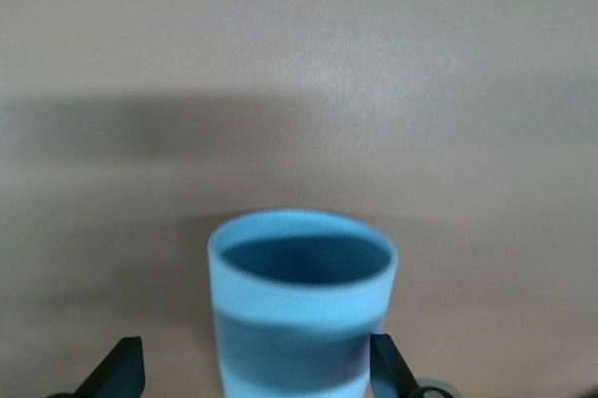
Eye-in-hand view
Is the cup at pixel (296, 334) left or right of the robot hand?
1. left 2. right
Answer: 2
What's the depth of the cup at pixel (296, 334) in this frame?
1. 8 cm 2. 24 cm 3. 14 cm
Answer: 3
